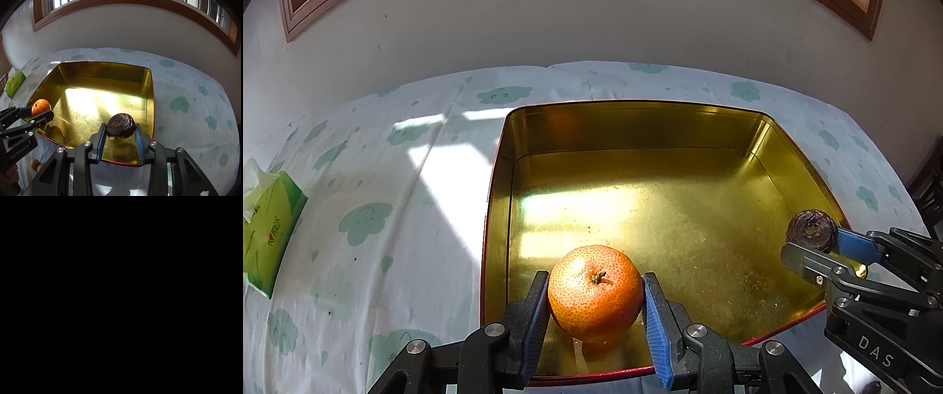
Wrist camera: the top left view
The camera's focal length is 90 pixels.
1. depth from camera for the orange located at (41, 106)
approximately 11.3 cm
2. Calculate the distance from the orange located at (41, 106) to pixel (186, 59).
approximately 60.9 cm
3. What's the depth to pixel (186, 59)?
approximately 37.3 cm
